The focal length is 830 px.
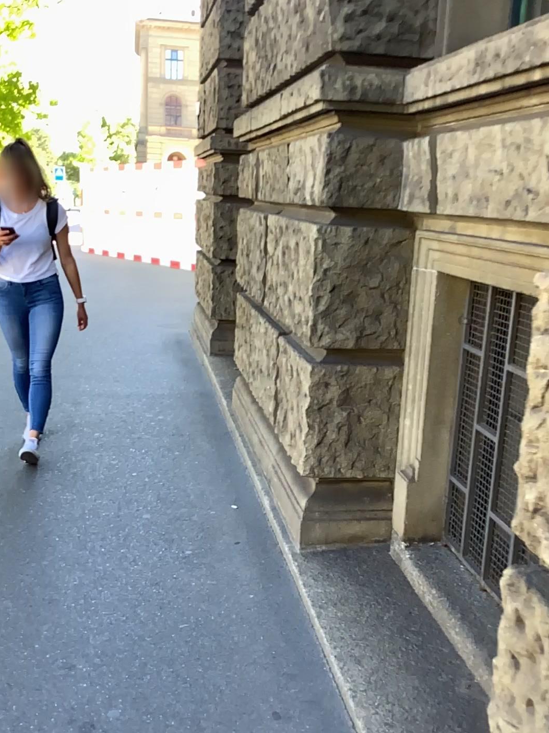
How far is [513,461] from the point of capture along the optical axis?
8.25 feet

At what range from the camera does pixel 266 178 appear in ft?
12.4

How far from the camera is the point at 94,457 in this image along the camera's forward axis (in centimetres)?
446

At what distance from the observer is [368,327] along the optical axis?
3033mm

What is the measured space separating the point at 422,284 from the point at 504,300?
39cm

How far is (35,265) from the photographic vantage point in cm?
437

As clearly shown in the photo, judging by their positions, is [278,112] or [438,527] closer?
[438,527]

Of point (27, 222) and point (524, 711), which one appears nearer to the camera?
point (524, 711)

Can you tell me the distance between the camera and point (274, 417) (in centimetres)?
367

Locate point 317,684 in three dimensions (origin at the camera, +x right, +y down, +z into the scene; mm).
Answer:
(125, 931, 2415)

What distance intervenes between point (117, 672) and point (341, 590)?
84cm

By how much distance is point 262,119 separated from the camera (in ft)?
12.2

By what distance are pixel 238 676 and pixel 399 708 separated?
19.5 inches

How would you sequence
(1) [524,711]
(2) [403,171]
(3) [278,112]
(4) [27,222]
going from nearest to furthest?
(1) [524,711] < (2) [403,171] < (3) [278,112] < (4) [27,222]

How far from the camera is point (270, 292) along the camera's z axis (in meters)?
3.68

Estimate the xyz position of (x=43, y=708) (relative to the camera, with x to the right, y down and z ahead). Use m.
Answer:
(-0.64, 0.95, 2.28)

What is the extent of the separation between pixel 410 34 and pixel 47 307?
2.42 m

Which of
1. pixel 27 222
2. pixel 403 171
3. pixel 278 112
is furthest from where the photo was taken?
pixel 27 222

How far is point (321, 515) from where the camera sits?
10.5ft

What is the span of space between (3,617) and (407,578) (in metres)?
1.38

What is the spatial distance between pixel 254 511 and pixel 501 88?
85.9 inches

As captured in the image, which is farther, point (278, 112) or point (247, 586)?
point (278, 112)

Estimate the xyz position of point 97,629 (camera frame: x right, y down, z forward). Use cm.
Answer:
(-58, 86, 270)
